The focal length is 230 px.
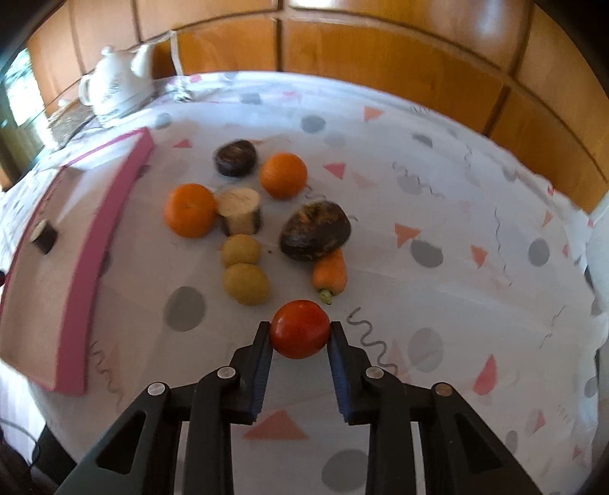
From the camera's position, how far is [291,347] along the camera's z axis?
105 millimetres

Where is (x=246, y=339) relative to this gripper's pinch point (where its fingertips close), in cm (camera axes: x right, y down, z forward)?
(-3.3, 0.8, 0.5)

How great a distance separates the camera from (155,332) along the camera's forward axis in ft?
0.424

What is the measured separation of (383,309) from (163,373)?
14.9 centimetres

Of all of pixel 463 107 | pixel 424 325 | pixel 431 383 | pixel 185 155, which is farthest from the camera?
pixel 463 107

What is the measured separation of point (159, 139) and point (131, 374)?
11.13 inches

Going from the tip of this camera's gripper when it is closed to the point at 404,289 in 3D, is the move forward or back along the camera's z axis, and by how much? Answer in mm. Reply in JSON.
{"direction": "forward", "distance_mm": 26}

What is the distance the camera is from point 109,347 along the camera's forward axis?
11.8 cm

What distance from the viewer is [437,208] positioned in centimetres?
20.0

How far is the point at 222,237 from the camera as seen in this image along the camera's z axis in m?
0.170

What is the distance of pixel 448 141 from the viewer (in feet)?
0.715

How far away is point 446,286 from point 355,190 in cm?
11.7

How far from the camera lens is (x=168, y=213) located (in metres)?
0.146

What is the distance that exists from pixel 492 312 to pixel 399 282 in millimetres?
97

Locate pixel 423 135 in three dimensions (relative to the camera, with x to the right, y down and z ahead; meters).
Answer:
(0.152, -0.161, 0.227)

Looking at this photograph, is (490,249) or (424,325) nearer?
(424,325)

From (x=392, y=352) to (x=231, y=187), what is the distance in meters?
0.186

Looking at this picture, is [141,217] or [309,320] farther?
[141,217]

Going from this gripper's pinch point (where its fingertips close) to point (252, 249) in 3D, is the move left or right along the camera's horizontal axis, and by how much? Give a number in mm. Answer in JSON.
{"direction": "left", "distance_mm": 31}

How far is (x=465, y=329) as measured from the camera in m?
0.140

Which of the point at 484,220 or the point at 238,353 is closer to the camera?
the point at 238,353

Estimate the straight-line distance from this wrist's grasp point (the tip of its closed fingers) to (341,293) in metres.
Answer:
0.040

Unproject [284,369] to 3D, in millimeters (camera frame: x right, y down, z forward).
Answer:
(-9, 60, 127)

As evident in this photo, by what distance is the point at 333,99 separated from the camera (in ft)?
0.774

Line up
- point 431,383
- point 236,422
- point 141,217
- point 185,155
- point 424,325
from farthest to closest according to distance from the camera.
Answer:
point 185,155 → point 141,217 → point 424,325 → point 431,383 → point 236,422

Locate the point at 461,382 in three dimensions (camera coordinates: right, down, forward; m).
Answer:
(0.114, 0.082, 0.121)

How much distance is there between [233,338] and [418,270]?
141 millimetres
